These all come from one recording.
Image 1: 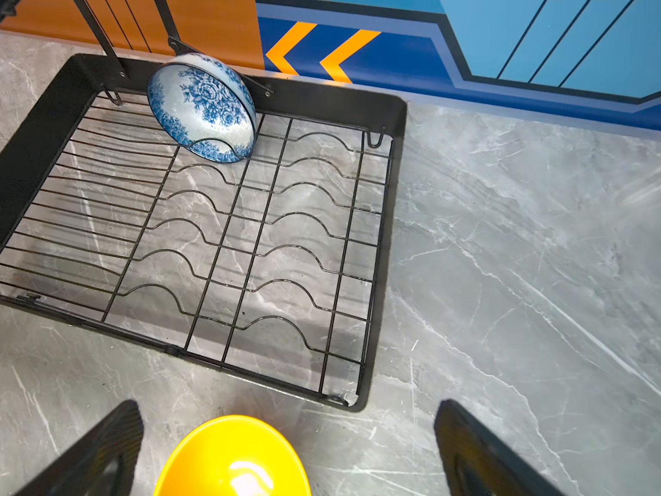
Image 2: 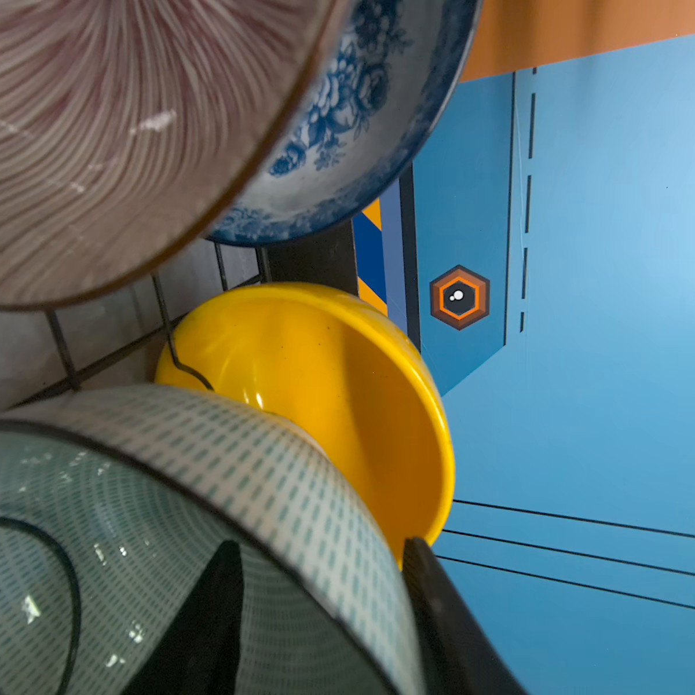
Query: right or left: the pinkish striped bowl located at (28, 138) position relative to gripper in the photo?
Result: Left
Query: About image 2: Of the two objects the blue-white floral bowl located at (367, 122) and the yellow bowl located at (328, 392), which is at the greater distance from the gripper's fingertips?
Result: The blue-white floral bowl
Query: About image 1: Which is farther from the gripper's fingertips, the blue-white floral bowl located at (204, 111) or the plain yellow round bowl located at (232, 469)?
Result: The blue-white floral bowl
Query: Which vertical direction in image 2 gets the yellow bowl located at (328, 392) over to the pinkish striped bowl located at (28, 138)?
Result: Up
